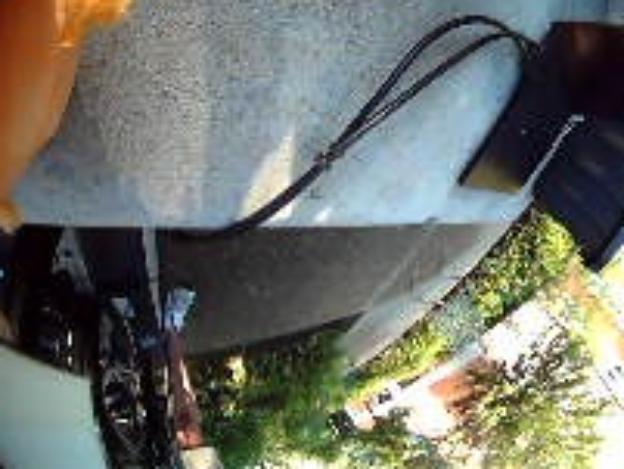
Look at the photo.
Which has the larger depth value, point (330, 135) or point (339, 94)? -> point (330, 135)
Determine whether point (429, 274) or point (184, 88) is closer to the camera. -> point (184, 88)
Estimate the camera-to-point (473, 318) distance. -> around 370.8 centimeters
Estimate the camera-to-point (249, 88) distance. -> around 10.5 centimeters
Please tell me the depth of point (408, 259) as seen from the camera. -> around 177.3 centimeters
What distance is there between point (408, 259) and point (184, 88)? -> around 189.2 centimeters
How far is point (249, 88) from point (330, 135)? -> around 6.1 centimeters
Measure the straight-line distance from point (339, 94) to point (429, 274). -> around 270.0 centimeters
